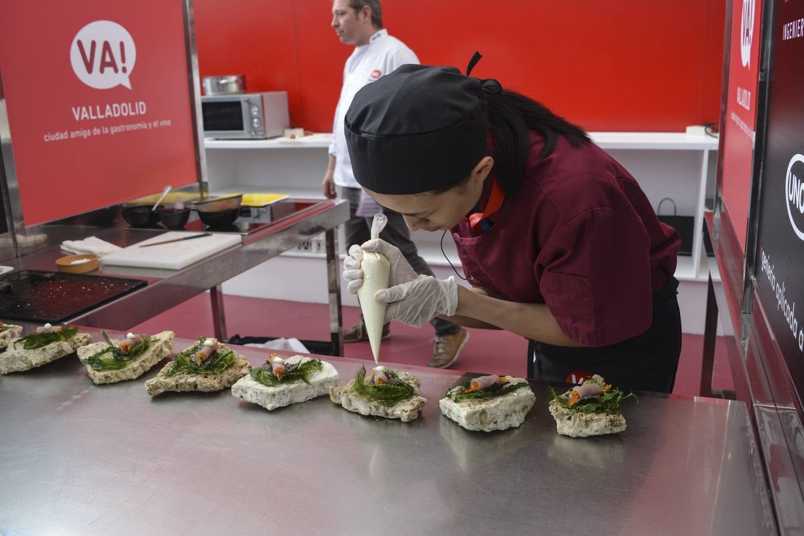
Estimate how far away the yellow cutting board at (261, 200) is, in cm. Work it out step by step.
Edges: (242, 198), (287, 198)
Physical size ≈ 20.7 cm
Size in the image = 287 - 242 = 45 px
Focal length ≈ 700 px
Distance = focal length · physical size / size in the image = 700 · 20.7 / 45 = 322.0 cm
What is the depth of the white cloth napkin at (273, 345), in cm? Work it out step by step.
Edges: (244, 344), (310, 353)
Physical size ≈ 28.7 cm
Size in the image = √((310 - 244)² + (353 - 344)²) = 67 px
Distance = focal length · physical size / size in the image = 700 · 28.7 / 67 = 299.9 cm
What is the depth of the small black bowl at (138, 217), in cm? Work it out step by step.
Edges: (122, 215), (159, 216)
Physical size ≈ 14.3 cm
Size in the image = √((159 - 122)² + (216 - 215)²) = 37 px
Distance = focal length · physical size / size in the image = 700 · 14.3 / 37 = 270.5 cm
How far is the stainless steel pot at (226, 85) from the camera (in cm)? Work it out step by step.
Edges: (202, 86), (245, 83)
Physical size ≈ 30.0 cm
Size in the image = √((245 - 202)² + (86 - 83)²) = 43 px
Distance = focal length · physical size / size in the image = 700 · 30.0 / 43 = 488.4 cm
